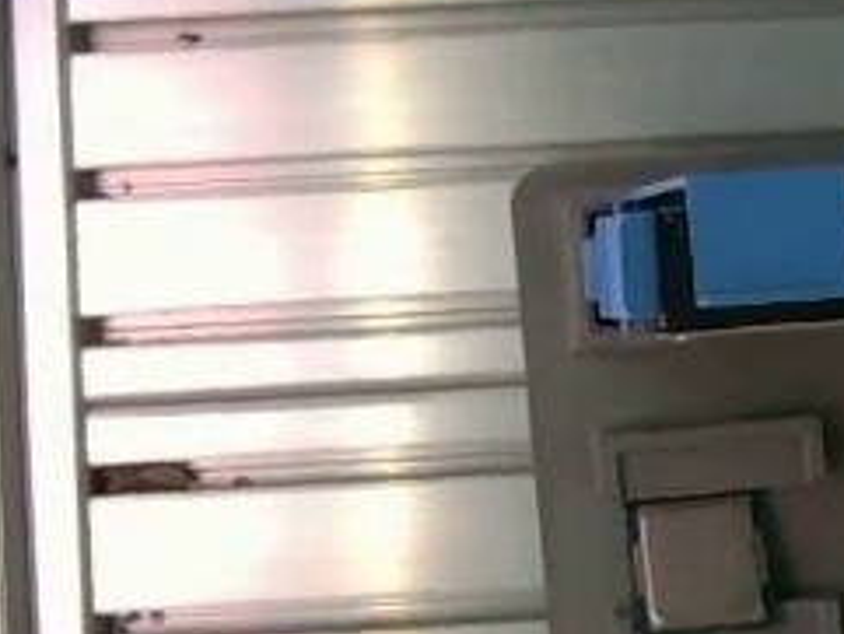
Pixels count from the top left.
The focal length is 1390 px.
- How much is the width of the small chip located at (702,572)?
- 33 millimetres
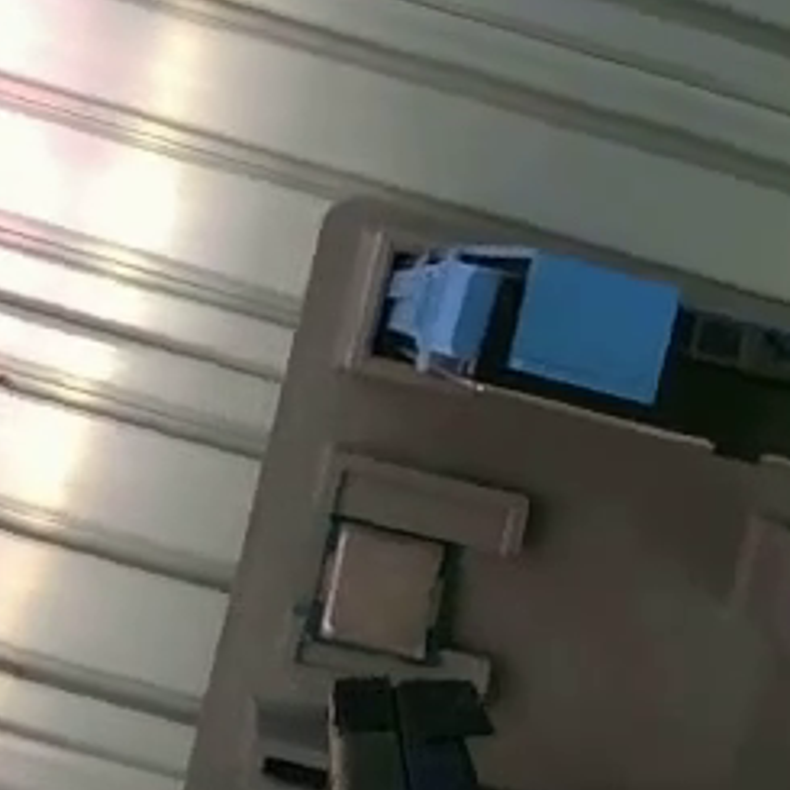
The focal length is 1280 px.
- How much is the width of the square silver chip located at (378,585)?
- 33 millimetres
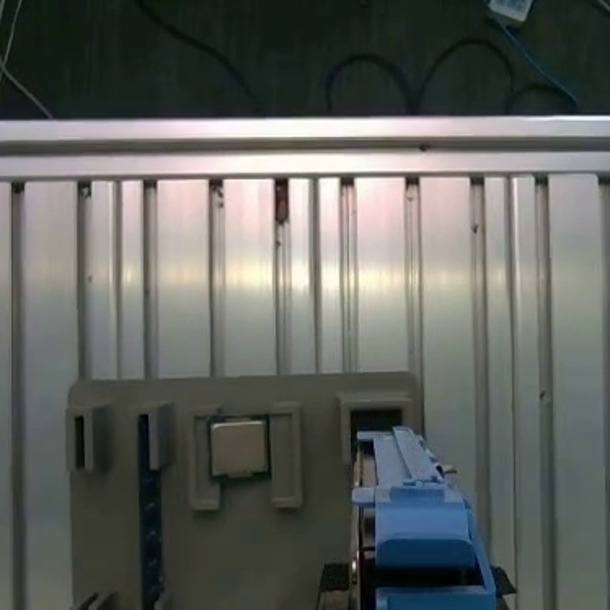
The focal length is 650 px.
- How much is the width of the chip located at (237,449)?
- 32 millimetres
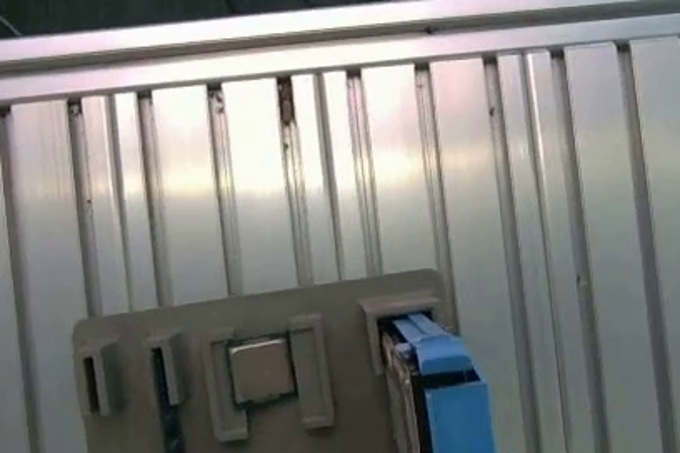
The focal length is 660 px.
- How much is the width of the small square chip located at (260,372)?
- 31 millimetres
